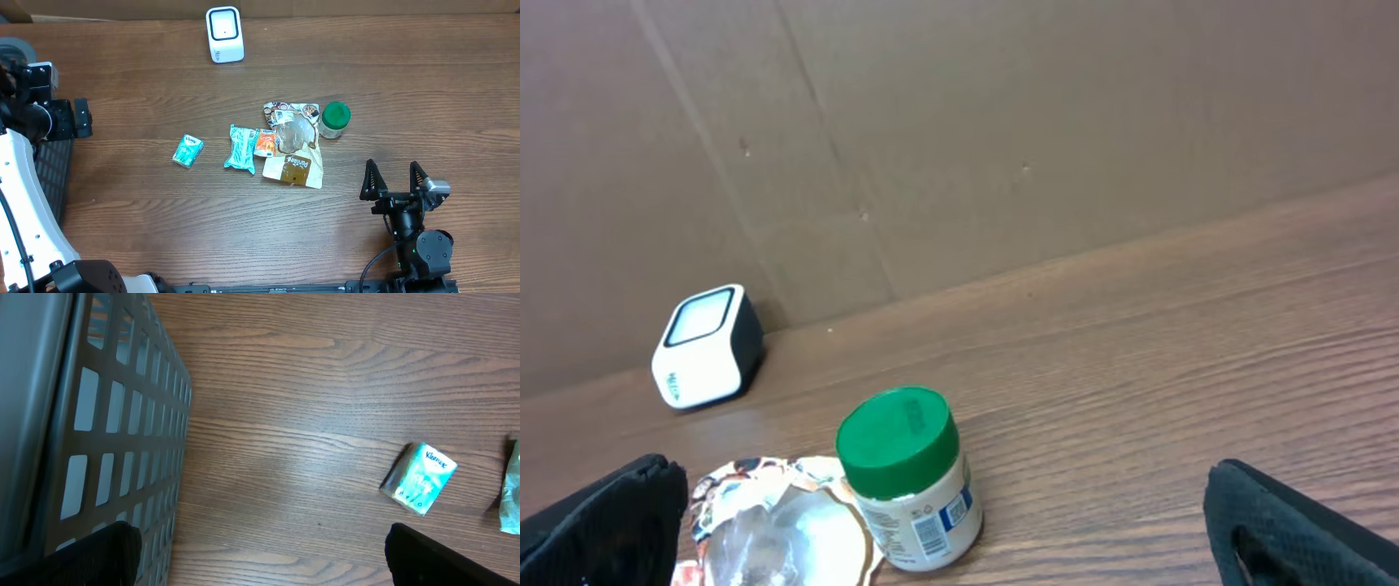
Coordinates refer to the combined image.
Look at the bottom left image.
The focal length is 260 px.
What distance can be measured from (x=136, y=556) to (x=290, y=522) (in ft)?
0.849

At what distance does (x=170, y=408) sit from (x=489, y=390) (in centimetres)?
38.7

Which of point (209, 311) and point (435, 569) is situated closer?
point (435, 569)

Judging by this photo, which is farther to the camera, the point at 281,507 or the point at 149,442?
the point at 281,507

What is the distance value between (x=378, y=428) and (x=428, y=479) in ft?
0.268

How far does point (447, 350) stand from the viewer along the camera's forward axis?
1.102 ft

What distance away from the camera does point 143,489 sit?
0.602 ft

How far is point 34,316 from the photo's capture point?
82mm

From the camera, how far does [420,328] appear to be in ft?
1.107

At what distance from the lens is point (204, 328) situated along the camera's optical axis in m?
0.346

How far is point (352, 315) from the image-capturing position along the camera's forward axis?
1.119ft

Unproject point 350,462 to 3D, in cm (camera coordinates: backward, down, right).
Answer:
(-33.7, 2.9, 11.5)

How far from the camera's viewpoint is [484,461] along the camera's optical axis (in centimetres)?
33.1

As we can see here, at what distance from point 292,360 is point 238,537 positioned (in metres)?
0.238

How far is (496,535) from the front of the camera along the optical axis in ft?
1.078

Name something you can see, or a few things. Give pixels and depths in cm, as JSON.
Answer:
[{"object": "basket", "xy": [130, 431], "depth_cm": 15.1}]

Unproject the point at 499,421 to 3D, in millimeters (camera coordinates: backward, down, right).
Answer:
(-332, -23, 303)

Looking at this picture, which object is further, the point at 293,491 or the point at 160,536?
the point at 293,491
